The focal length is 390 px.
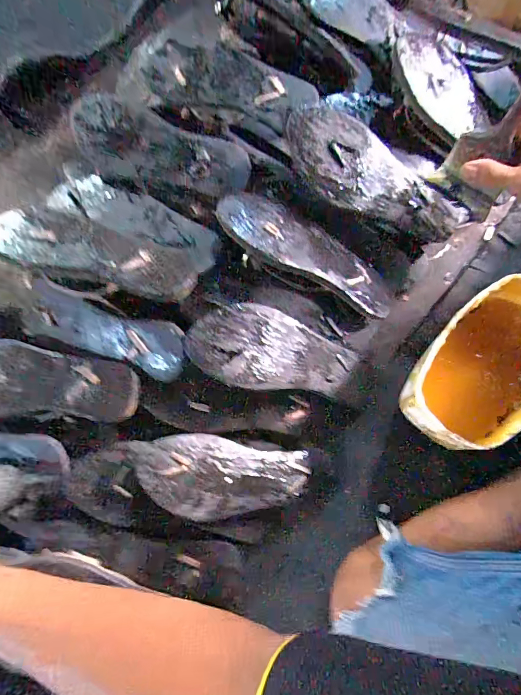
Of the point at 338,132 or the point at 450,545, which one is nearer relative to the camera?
the point at 450,545

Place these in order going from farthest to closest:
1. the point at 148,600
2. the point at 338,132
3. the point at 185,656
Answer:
the point at 338,132 → the point at 148,600 → the point at 185,656

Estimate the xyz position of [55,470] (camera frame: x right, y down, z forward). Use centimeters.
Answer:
(-23.4, 14.9, 47.5)

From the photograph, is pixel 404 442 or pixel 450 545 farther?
pixel 404 442

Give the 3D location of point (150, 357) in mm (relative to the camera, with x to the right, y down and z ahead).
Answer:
(-127, 17, 489)

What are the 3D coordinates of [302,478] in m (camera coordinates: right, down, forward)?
(0.057, 0.172, 0.485)

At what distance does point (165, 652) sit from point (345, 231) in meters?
0.48

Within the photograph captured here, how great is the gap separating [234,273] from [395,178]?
237 millimetres

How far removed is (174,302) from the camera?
470 mm

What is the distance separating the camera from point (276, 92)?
1.714ft

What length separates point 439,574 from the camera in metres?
0.36

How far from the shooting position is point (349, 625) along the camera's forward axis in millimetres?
362

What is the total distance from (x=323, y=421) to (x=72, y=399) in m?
0.31

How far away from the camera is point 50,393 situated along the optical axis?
49.4 cm

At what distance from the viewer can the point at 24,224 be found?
50.0 centimetres

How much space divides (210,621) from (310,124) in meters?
0.51

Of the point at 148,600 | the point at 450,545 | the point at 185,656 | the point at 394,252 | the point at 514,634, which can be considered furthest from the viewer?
the point at 394,252

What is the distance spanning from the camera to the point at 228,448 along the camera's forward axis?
468mm

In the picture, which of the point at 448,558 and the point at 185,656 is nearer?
the point at 185,656

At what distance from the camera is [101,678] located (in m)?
0.24

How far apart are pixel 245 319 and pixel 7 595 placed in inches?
12.67

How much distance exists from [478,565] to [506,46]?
0.62 metres

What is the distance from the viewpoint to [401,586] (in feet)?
1.20
